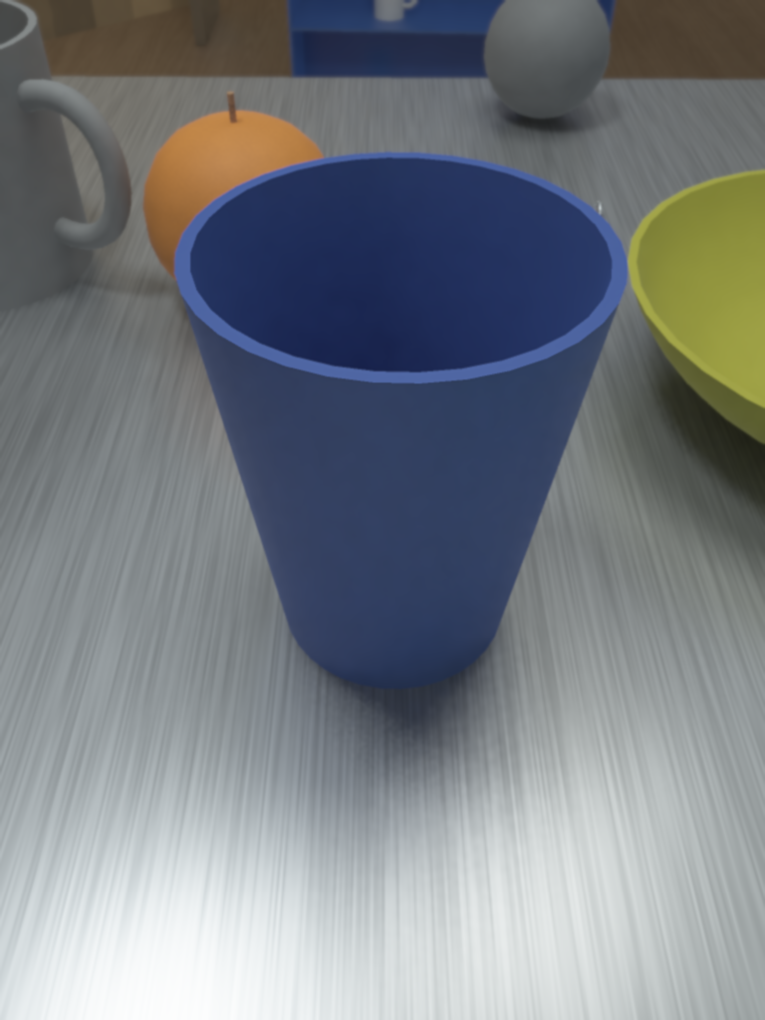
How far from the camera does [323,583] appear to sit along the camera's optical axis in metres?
0.20

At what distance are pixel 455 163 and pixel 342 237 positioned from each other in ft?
0.10

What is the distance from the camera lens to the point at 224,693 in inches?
9.20

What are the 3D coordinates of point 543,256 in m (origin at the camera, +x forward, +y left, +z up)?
(0.205, -0.037, 0.058)

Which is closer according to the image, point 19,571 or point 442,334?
point 442,334

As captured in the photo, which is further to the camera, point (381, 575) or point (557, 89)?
point (557, 89)

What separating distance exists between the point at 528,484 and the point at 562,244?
5.7 centimetres

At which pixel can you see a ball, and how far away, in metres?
[546,54], 0.453 metres

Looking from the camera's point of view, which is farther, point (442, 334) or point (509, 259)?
point (442, 334)

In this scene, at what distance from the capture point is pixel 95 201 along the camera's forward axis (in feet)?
1.40

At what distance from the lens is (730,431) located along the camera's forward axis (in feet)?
1.02

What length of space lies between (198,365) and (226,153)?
0.07 meters

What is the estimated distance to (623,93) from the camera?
1.733 ft

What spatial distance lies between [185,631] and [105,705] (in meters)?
0.03

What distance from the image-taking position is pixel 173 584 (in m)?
0.26

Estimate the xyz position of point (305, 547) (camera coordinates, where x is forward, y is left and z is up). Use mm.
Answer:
(194, 17, -8)

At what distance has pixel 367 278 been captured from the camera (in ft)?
0.74

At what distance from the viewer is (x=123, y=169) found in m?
0.33
